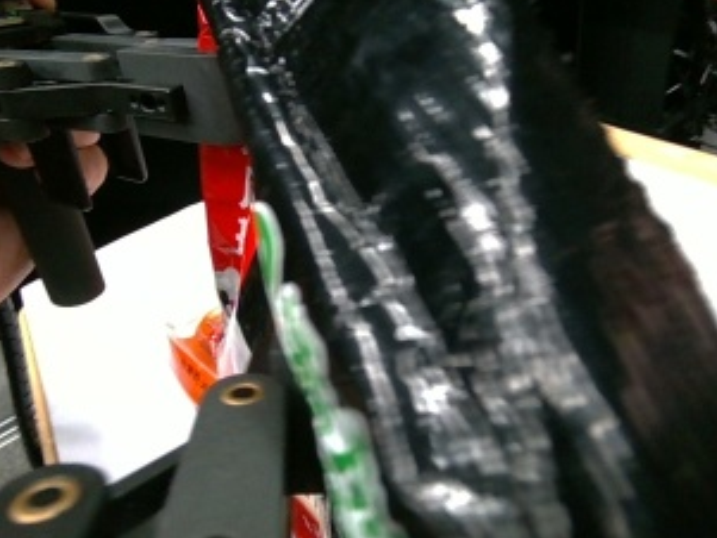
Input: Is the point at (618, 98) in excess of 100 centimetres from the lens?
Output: Yes.
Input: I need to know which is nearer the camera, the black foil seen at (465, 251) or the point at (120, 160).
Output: The black foil seen at (465, 251).
